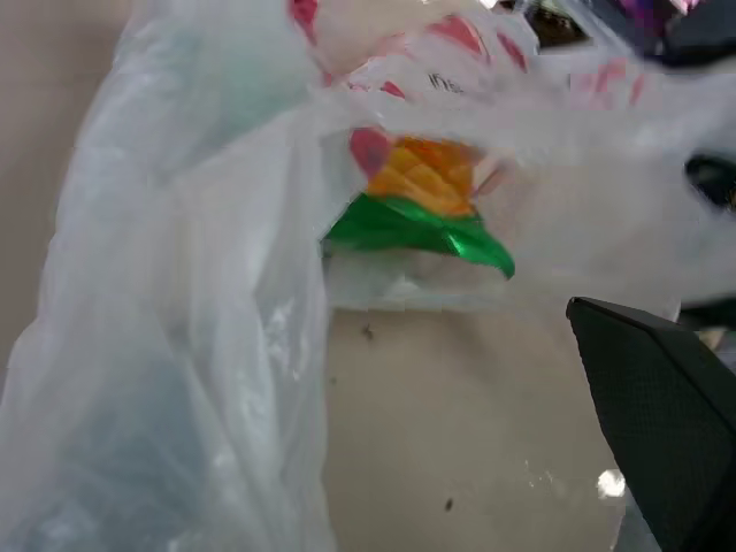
pixel (711, 524) depth from viewpoint = 6.2 cm
nearer the camera, pixel (152, 349) or pixel (435, 321) = pixel (152, 349)
pixel (482, 477) distance to camera = 20.9 cm
pixel (152, 349) to pixel (435, 321) dist = 14.8 cm
pixel (605, 321)-pixel (81, 369) closer to camera = pixel (605, 321)
